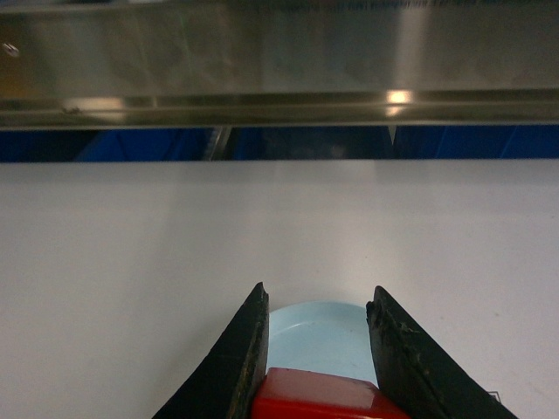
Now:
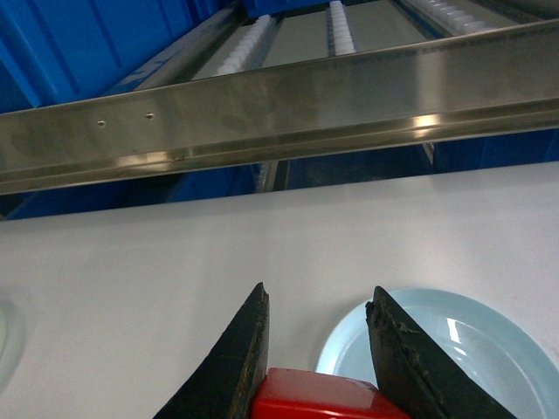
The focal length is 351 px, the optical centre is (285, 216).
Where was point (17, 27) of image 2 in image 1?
out of view
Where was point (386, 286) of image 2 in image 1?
[302, 291]
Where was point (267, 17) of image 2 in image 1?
out of view
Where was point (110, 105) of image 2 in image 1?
out of view
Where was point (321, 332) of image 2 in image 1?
hidden
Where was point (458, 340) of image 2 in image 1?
hidden
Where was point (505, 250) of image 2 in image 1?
[441, 260]
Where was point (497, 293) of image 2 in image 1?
[423, 312]
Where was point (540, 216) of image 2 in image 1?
[484, 222]
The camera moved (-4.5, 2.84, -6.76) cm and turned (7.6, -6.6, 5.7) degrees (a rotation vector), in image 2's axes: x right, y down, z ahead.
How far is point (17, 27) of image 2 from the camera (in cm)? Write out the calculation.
In image 1: out of view, so can't triangulate
Depth ≈ 32.4 cm
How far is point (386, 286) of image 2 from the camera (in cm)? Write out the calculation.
In image 1: (302, 291)
Lens distortion: small
Corrected for the turn = (302, 291) rotated by (-7.6, 6.6, -5.7) degrees = (355, 339)
Parallax in y = 339 - 286 = 53 px
Pixels from centre = 339 - 216 = 123 px
Depth = (focal length * move down - pixels from centre * move ahead) / parallax = (351 * 2.84 - 123 * (-6.76)) / 53 = (996.84 - (-831.48)) / 53 = 1828.32 / 53 = 34.5 cm
